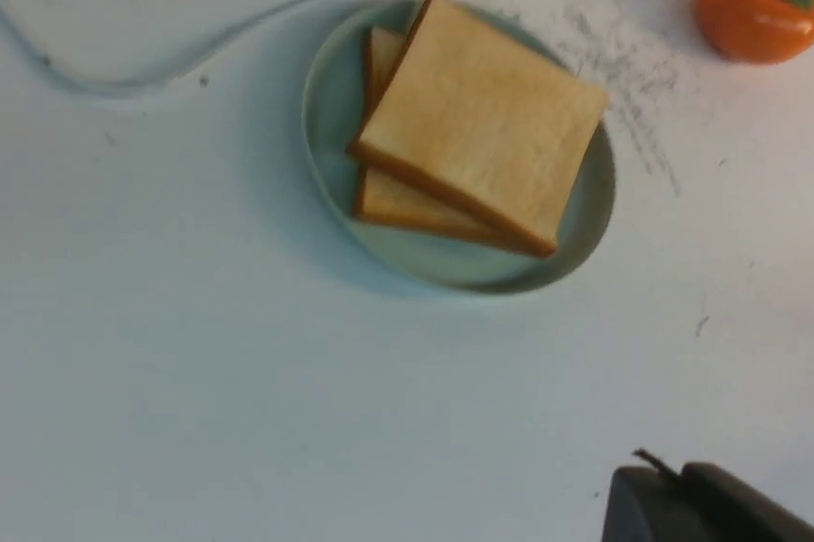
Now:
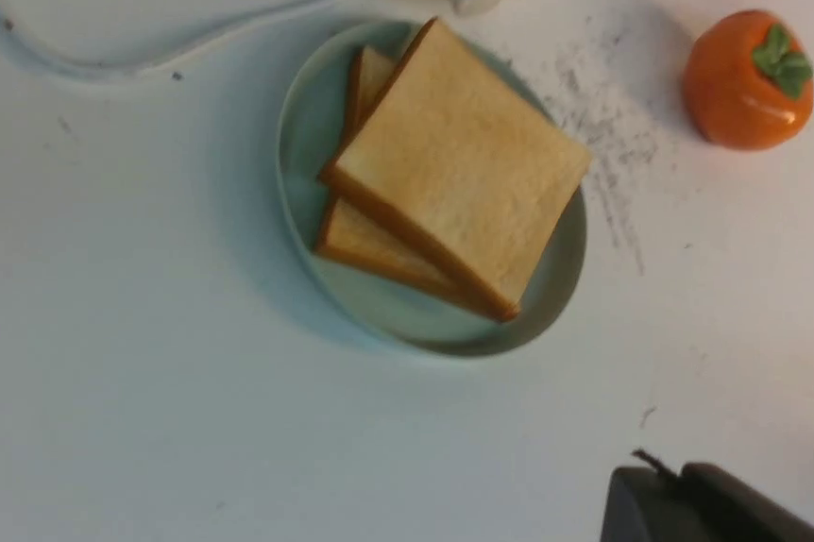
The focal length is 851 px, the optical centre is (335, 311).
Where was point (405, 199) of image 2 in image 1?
[430, 160]
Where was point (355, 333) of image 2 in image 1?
[402, 293]
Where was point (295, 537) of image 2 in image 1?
[371, 485]
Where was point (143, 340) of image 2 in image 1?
[207, 324]
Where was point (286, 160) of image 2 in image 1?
[315, 143]
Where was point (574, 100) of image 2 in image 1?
[587, 42]
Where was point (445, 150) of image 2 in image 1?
[462, 108]
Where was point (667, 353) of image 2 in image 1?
[713, 271]
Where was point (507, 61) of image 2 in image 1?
[514, 17]
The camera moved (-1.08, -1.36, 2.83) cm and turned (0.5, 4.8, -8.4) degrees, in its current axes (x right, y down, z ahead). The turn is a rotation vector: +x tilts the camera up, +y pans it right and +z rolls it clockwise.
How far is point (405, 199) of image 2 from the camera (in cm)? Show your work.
Match in image 1: (430, 160)
Lens distortion: small
With the camera's turn undone = (430, 160) rotated by (-0.5, -4.8, 8.4) degrees = (379, 179)
Disparity in x = 379 - 405 = -26 px
Pixels from centre = 379 - 335 = 44 px
Depth = (focal length · move right - pixels from centre · move ahead) / disparity = (851 · (-1.08) - 44 · 2.83) / (-26) = (-919.08 - 124.52) / (-26) = -1043.6 / (-26) = 40.1 cm
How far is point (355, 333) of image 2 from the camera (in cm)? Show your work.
Match in image 1: (402, 293)
Lens distortion: small
With the camera's turn undone = (402, 293) rotated by (-0.5, -4.8, 8.4) degrees = (332, 305)
Disparity in y = 305 - 333 = -28 px
Pixels from centre = 305 - 311 = -6 px
Depth = (focal length · move down - pixels from centre · move ahead) / disparity = (851 · (-1.36) - (-6) · 2.83) / (-28) = (-1157.36 - (-16.98)) / (-28) = -1140.38 / (-28) = 40.7 cm
